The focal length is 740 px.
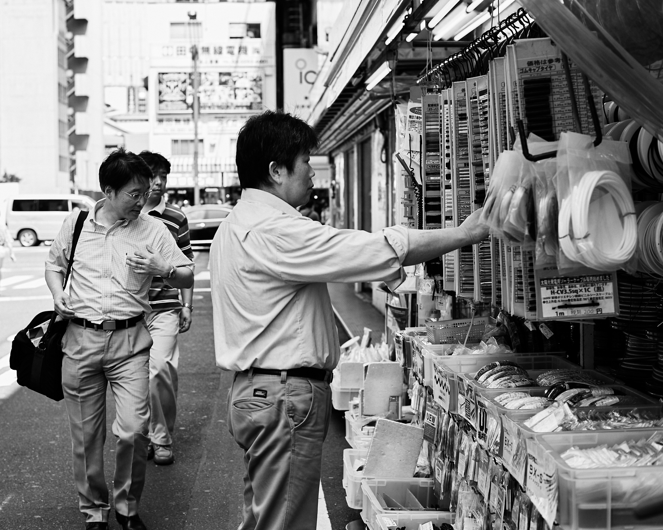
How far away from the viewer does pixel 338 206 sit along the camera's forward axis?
19.0 metres

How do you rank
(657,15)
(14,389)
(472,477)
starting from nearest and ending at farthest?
(657,15)
(472,477)
(14,389)

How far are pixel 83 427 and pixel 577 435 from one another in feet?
9.10

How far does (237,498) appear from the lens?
188 inches

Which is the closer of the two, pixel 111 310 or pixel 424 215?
pixel 424 215

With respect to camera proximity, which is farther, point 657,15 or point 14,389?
point 14,389

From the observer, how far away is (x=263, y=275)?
8.45 ft

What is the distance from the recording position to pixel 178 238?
545 centimetres

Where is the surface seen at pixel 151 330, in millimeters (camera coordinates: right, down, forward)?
(-1283, 470, 5301)

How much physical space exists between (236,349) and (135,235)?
1717 millimetres

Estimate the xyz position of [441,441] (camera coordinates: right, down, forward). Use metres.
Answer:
(0.51, 0.82, 3.43)

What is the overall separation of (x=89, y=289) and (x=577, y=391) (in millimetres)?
2588

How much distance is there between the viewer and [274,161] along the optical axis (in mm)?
2598

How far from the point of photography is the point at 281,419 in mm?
2584

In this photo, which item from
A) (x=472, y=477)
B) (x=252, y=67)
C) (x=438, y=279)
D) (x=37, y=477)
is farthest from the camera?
(x=252, y=67)

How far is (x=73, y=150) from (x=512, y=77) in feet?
193

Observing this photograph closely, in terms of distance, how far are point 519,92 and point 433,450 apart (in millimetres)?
2089

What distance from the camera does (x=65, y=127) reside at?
52344 millimetres

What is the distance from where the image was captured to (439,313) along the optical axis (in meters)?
4.61

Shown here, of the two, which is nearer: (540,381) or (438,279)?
(540,381)

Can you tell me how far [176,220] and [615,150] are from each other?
4.03 m

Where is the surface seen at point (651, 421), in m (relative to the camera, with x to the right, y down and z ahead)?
(0.99, 0.49, 2.30)

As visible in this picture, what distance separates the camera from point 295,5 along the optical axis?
31.9 m
